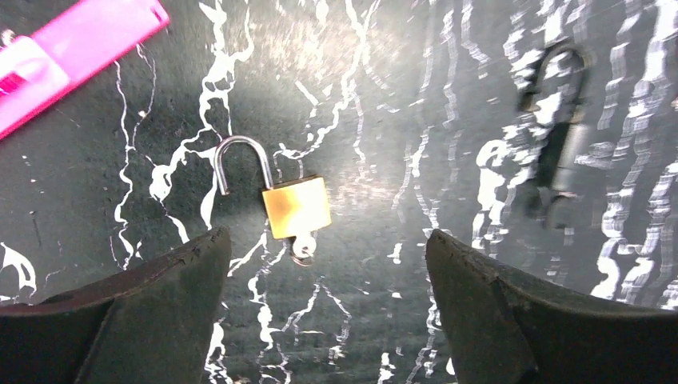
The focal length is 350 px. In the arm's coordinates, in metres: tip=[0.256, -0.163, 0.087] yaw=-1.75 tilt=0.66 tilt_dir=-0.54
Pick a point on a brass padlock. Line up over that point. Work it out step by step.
Brass padlock: at (295, 199)
Spot straight below the gripper: (301, 198)
Offset right in the picture: about -0.004 m
Offset up in the picture: about 0.000 m
Picture right, in the arm's axes = (cos(yaw), sin(yaw)) = (cos(-1.75), sin(-1.75)) = (-0.178, -0.984)
Picture up, in the arm's axes = (-sin(yaw), cos(yaw)) = (0.984, -0.178)
Move = offset right * picture right + offset up * picture up = -0.004 * (-0.178, -0.984) + 0.000 * (0.984, -0.178) = (0.001, 0.004) m
Goal = tip + move = (0.256, -0.163) + (0.001, 0.004) = (0.257, -0.159) m
Distance to move = sqrt(0.001^2 + 0.004^2) = 0.004 m
Lined up before the move (within 0.02 m)? 0.004 < 0.02, so yes
